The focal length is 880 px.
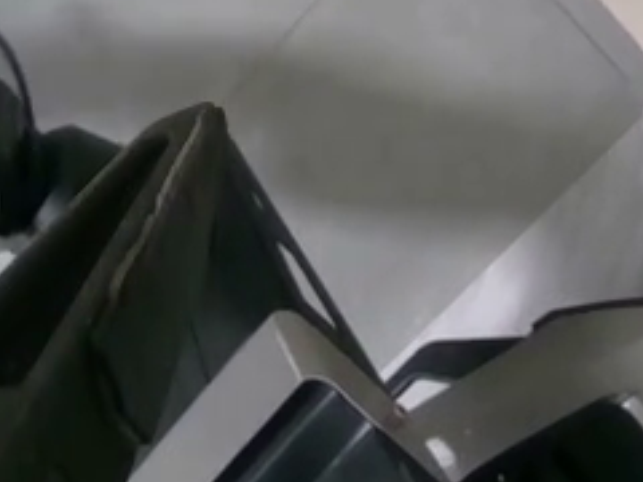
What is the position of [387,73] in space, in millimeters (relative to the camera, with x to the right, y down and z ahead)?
(65, -162, 855)

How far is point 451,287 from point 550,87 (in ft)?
1.065

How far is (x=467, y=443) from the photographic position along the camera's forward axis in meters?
0.724

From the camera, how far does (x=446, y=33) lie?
83.4cm

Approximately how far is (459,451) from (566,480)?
0.316ft

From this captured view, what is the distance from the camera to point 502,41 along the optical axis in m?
0.859

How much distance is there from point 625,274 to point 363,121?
1.182ft

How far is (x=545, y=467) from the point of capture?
0.675m

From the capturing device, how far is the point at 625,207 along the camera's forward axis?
3.324ft

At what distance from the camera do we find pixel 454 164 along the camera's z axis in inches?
38.26

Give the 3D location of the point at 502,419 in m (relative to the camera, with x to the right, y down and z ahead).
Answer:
(0.146, 0.144, 0.710)

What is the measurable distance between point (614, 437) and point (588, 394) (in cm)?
3.8

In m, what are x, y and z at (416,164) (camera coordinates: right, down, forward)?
(0.105, -0.082, 0.957)

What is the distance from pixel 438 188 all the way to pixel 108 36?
397 mm

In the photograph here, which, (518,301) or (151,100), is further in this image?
(518,301)

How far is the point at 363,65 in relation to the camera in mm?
842

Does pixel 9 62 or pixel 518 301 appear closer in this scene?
pixel 9 62

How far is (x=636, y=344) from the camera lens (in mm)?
657

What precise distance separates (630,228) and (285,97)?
0.441m

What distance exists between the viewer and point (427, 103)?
0.897m
